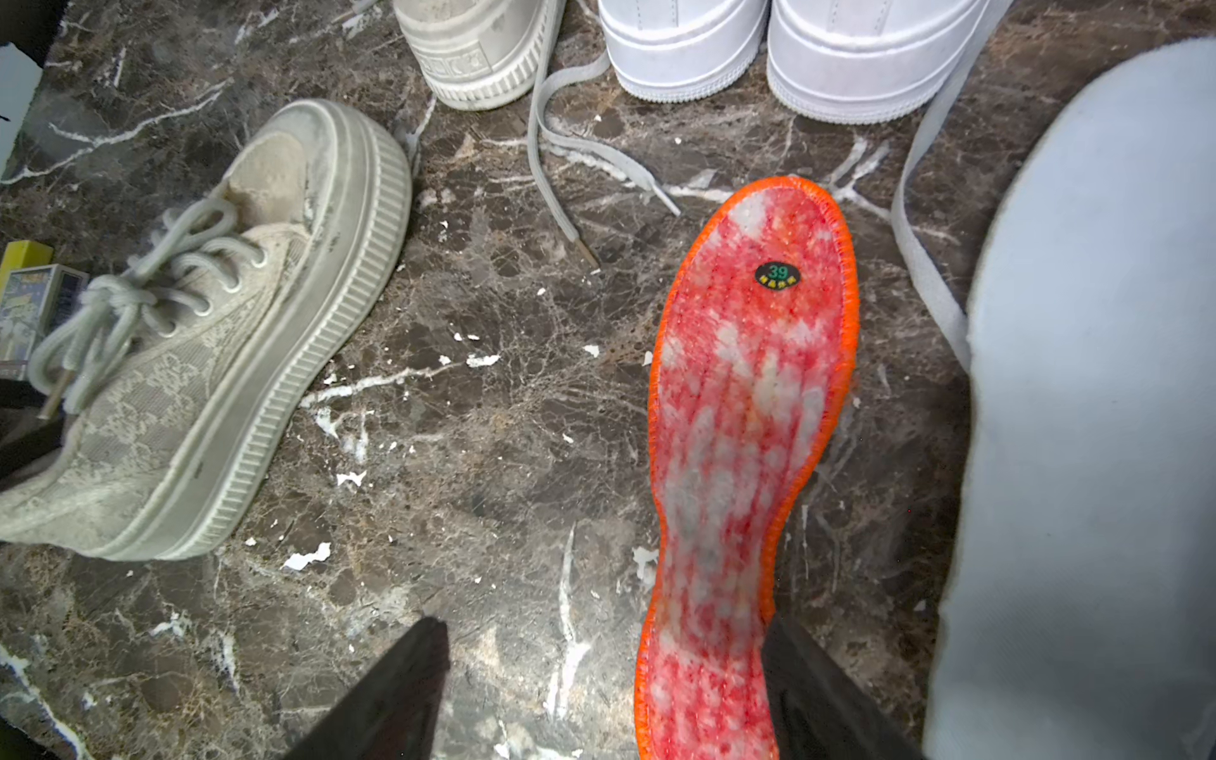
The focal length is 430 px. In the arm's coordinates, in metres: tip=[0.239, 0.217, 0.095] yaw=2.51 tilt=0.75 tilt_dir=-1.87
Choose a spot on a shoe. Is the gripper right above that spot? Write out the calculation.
Shoe: at (863, 59)
Spot straight below the gripper: (659, 581)
Gap right in the image ≈ 0.082 m
Gap up in the image ≈ 0.170 m
Image right, in the arm's axes = (cos(yaw), sin(yaw)) = (cos(2.51), sin(2.51)) = (-0.807, 0.590)
Image up, in the arm's axes = (-sin(yaw), cos(yaw)) = (-0.590, -0.807)
Move = gap right × image right + gap up × image up = 0.082 × (-0.807, 0.590) + 0.170 × (-0.590, -0.807) = (-0.166, -0.089) m
Goal = tip + move = (0.239, 0.217) + (-0.166, -0.089) = (0.073, 0.128) m
Length of the move = √((-0.166)² + (-0.089)²) = 0.188 m
Lined up (within 0.02 m)? 0.188 ≥ 0.02, so no
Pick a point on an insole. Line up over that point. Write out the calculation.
Insole: at (757, 330)
Spot straight below the gripper: (659, 581)
Gap right in the image ≈ 0.041 m
Gap up in the image ≈ 0.088 m
Image right, in the arm's axes = (cos(yaw), sin(yaw)) = (cos(2.51), sin(2.51)) = (-0.807, 0.590)
Image up, in the arm's axes = (-sin(yaw), cos(yaw)) = (-0.590, -0.807)
Move = gap right × image right + gap up × image up = 0.041 × (-0.807, 0.590) + 0.088 × (-0.590, -0.807) = (-0.085, -0.047) m
Goal = tip + move = (0.239, 0.217) + (-0.085, -0.047) = (0.154, 0.170) m
Length of the move = √((-0.085)² + (-0.047)²) = 0.097 m
Lined up before the move (within 0.02 m)? 0.097 ≥ 0.02, so no
